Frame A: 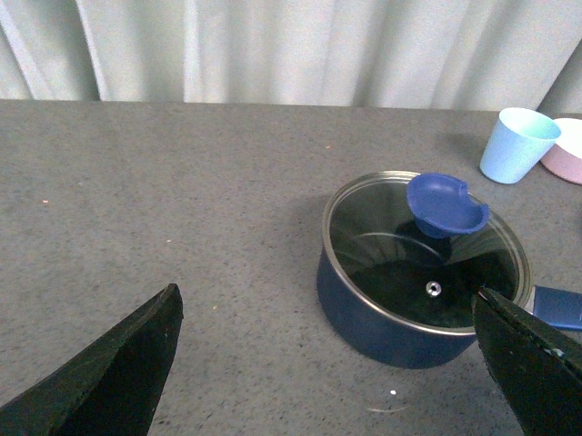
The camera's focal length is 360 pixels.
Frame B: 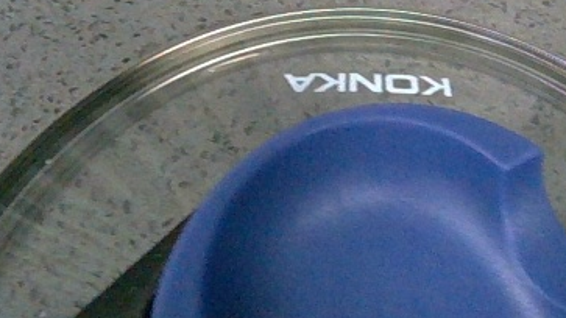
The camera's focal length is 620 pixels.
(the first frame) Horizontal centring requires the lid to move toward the left.
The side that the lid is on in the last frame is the left.
